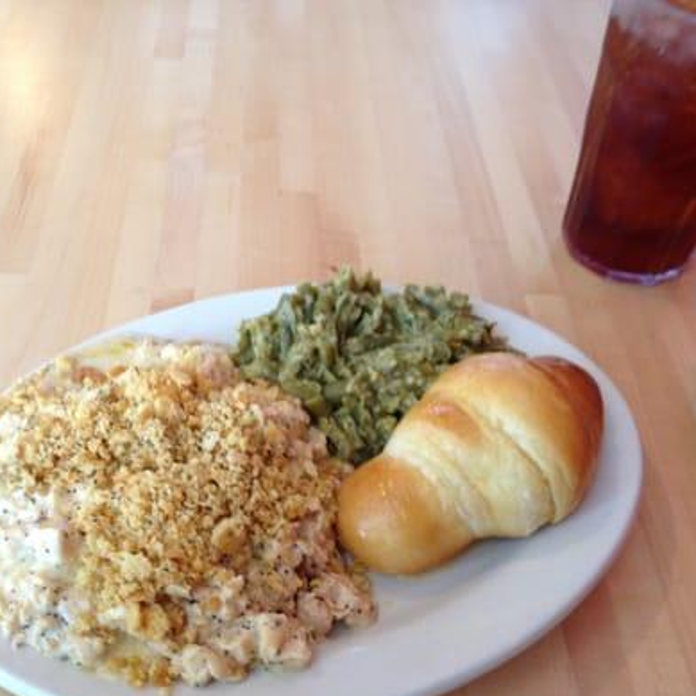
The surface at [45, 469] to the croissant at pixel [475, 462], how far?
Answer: 158 millimeters
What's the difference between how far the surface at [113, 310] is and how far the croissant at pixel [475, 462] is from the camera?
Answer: 146 millimeters
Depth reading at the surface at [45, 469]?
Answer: 456 millimeters
